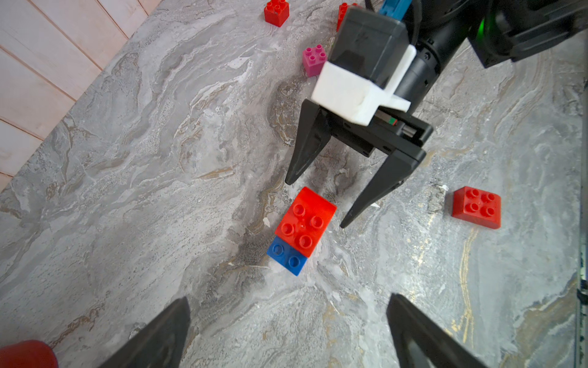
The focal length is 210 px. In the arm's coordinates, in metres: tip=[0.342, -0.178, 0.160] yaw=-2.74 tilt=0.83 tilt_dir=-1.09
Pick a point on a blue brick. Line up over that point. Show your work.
Blue brick: at (288, 257)
Spot straight below the gripper: (300, 284)
Error right in the image ≈ -0.005 m
Error up in the image ≈ 0.023 m
Image right, in the arm's axes = (cos(yaw), sin(yaw)) = (cos(-2.74), sin(-2.74)) = (-0.920, -0.391)
Image up, in the arm's axes = (-sin(yaw), cos(yaw)) = (0.391, -0.920)
Move = error right × image right + error up × image up = -0.005 × (-0.920, -0.391) + 0.023 × (0.391, -0.920) = (0.014, -0.019) m
New position = tip + move = (0.342, -0.178) + (0.014, -0.019) = (0.356, -0.197) m
Distance to move = √(0.014² + (-0.019)²) = 0.024 m
Lined up to begin with (within 0.02 m)? 0.024 ≥ 0.02, so no
